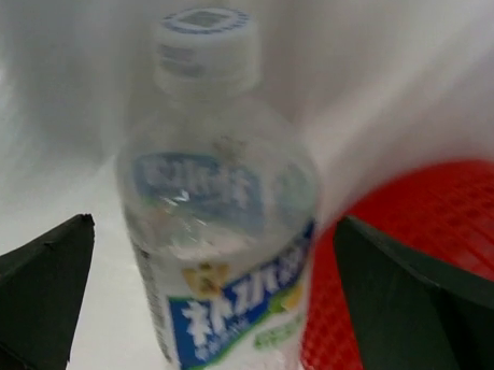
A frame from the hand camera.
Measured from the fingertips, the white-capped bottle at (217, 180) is 3 cm away.
